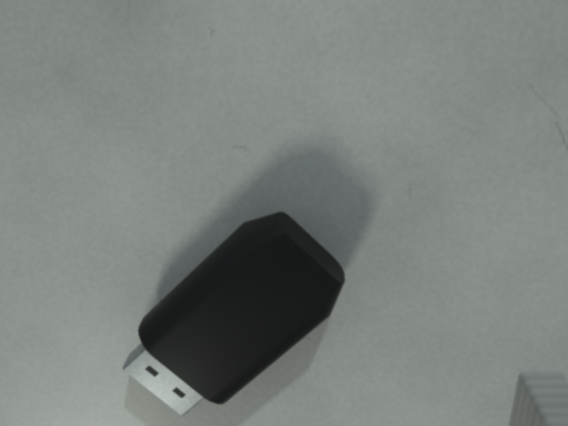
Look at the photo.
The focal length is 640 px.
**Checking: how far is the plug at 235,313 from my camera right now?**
10.7cm.

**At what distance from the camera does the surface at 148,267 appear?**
11.7cm.

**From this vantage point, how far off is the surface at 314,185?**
10.9cm.

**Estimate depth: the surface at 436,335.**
11.8cm.

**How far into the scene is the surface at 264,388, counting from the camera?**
12.5cm.

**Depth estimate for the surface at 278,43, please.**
10.0cm.

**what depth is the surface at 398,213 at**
11.0cm.

